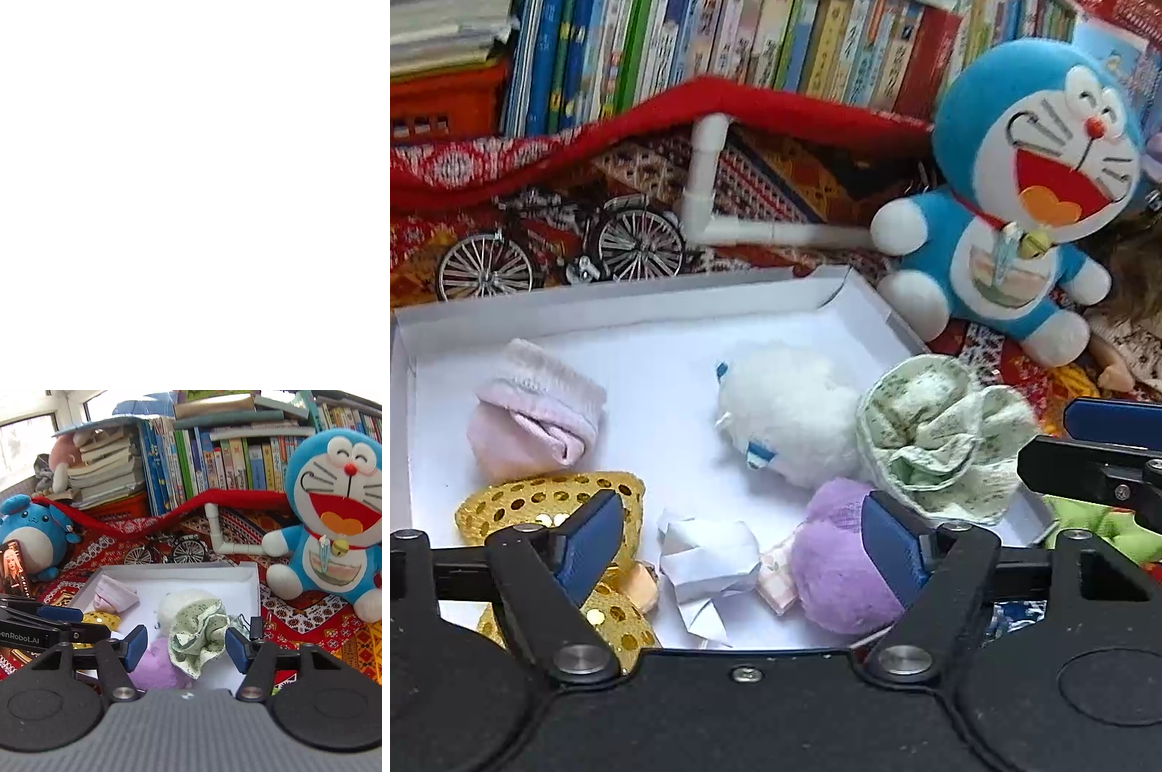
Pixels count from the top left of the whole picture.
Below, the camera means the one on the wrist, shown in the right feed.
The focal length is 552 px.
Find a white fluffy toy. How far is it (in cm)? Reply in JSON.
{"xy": [787, 412], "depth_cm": 25.6}
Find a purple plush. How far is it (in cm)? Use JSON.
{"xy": [838, 578], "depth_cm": 20.1}
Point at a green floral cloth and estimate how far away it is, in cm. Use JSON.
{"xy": [946, 438], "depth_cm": 23.4}
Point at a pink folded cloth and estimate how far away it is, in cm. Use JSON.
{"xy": [541, 412], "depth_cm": 20.9}
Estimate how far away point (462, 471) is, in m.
0.23
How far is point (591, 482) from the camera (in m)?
0.21
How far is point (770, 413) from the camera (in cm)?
25.8
